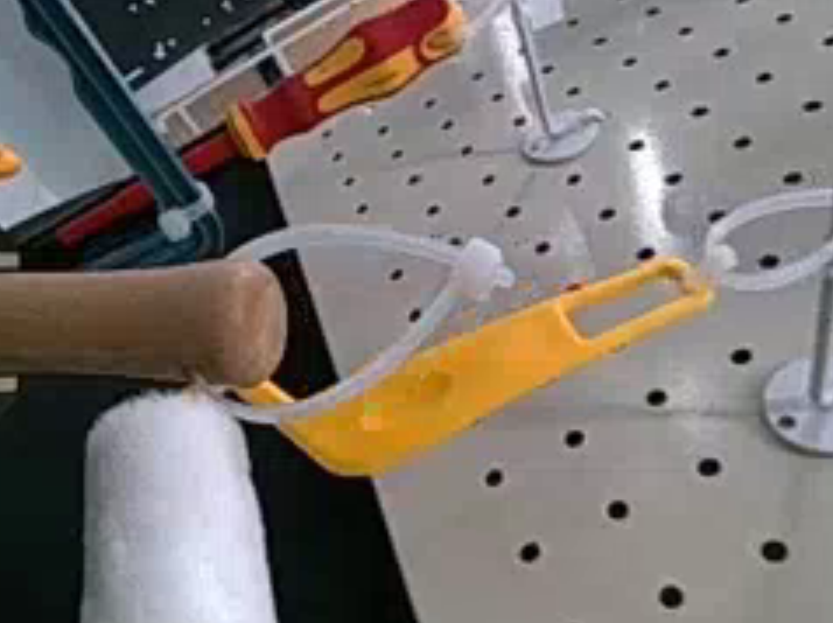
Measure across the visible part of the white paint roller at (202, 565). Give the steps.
Real size ~ 4.1 cm
Endpoints: (85, 565), (267, 565)
Size in pixels = 267 - 85 = 182 px
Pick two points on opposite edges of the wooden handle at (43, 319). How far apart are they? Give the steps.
Real size ~ 1.5 cm
Endpoints: (43, 274), (43, 372)
Size in pixels = 372 - 274 = 98 px
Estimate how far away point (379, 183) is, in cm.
39.1
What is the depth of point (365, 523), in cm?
28.2
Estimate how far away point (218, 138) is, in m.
0.310
